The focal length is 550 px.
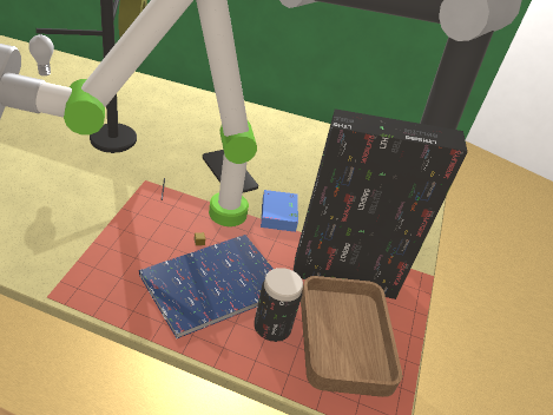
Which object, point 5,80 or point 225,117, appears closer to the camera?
point 5,80

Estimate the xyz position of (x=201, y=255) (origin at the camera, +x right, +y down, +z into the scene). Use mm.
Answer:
(-141, 90, 1026)

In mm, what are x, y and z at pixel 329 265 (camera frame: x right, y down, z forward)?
(94, 105, 1011)

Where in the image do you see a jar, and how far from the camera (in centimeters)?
(278, 304), 85.6 centimeters

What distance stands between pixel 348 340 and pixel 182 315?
283 millimetres

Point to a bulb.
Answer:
(41, 53)

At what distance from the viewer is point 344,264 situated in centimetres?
100.4

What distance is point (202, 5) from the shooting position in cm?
82.7

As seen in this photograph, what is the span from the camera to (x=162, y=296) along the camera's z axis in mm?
936

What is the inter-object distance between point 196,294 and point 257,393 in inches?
7.99

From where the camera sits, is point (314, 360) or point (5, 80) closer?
point (5, 80)

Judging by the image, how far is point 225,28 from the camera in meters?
0.857

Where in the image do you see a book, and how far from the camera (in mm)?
(206,284), 974 mm

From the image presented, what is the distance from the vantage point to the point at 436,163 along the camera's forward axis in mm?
849

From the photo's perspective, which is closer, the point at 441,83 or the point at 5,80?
the point at 5,80

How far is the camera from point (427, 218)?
91.6 centimetres

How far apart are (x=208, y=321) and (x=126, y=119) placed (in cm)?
66.0

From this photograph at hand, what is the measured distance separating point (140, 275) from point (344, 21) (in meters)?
0.751

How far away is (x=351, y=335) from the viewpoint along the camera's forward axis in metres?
0.960

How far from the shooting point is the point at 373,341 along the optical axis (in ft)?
3.146
